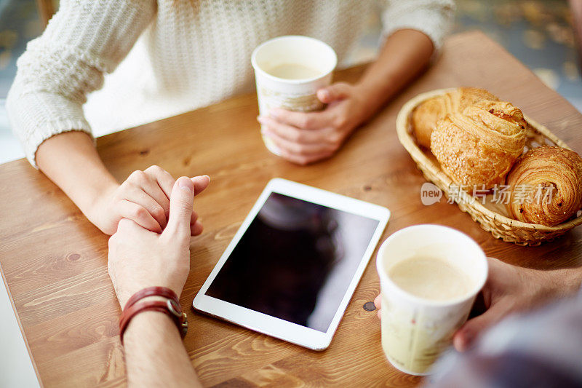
Find the distance between the sesame seed pastry at (479, 143) and the camera. Answer in meters. Round it.
Answer:
0.74 m
Find the distance between the leather bracelet at (155, 306) and the camera. Answer in meters. Round it.
Answer:
0.66 m
Find the distance between the point at (305, 49) and the camera. Answer in meters. Round it.
Answer:
0.88 m
Find the distance between the paper coffee cup at (418, 314) and the camera. Answer in meters. Round it.
Answer:
0.59 m
Find the distance between the point at (54, 44) and the camera. Answer in meters. Round it.
Answer:
0.85 m
Find the distance between the white tablet at (294, 263) and the camera. Answer in meters. Round it.
Answer:
0.75 m
